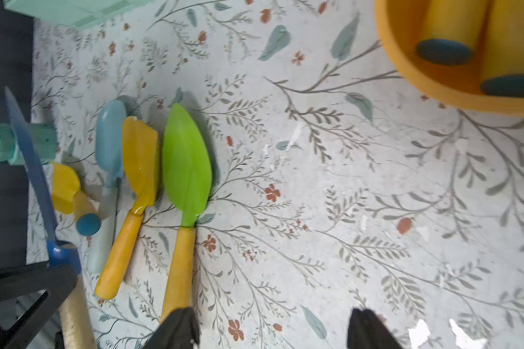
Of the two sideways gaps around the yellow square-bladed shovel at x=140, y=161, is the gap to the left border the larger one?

no

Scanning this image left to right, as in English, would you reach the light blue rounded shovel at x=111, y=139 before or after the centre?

before

